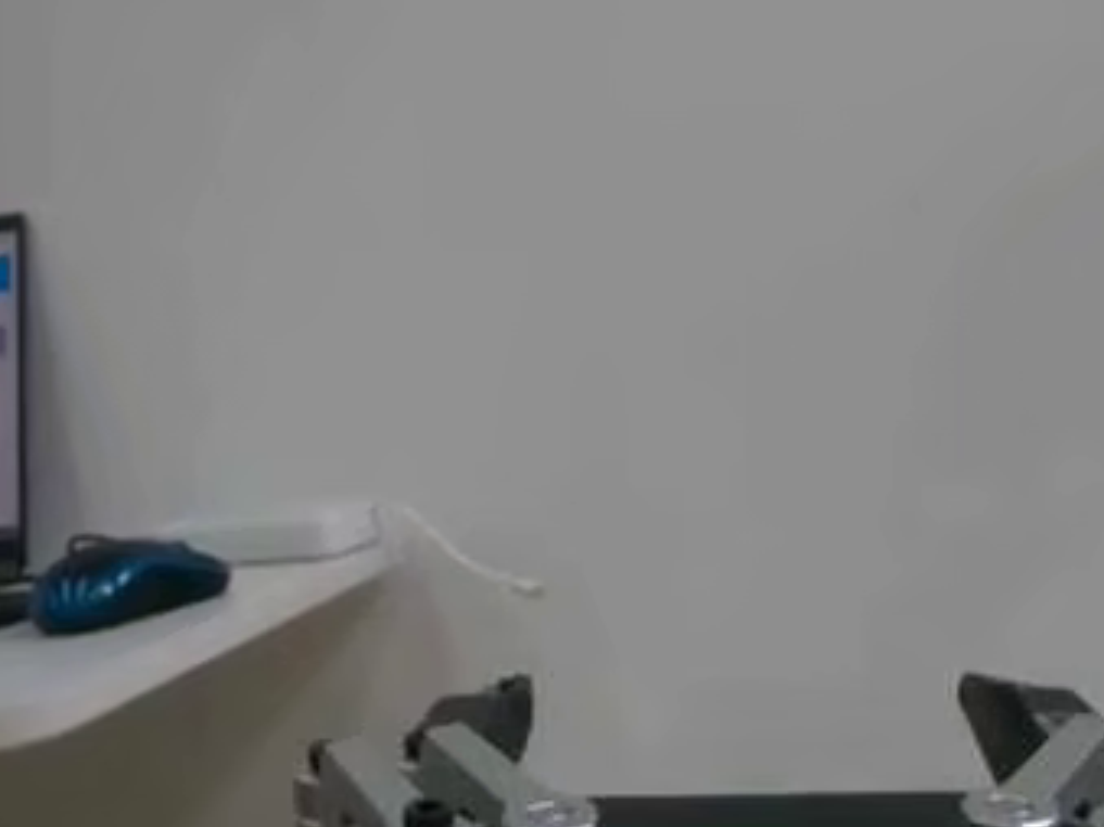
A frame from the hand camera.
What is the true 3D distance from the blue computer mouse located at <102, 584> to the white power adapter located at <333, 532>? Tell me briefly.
roughly 6.0 in
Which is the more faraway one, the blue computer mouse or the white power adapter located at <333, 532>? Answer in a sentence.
It would be the white power adapter.
